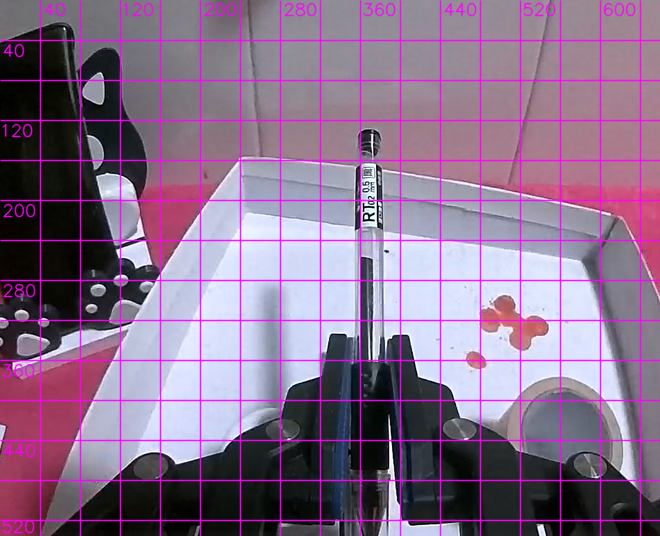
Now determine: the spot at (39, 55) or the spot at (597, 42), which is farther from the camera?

spot at (597, 42)

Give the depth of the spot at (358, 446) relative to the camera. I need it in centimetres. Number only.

10.4

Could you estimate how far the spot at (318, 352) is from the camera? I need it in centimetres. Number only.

20.7

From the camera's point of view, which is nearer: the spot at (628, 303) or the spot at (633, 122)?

spot at (628, 303)

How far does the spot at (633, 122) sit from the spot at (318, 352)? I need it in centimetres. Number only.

30.8

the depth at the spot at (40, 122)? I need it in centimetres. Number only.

17.1

